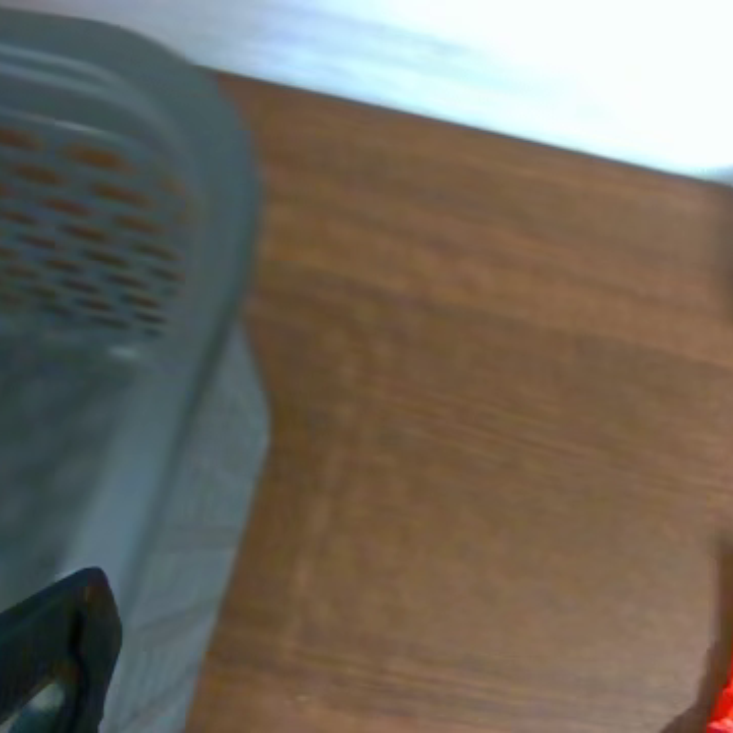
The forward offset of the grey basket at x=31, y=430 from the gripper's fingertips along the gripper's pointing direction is 284 mm.
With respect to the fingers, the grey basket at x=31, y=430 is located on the left.
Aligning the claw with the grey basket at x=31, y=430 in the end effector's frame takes 264 mm to the left and 146 mm down.
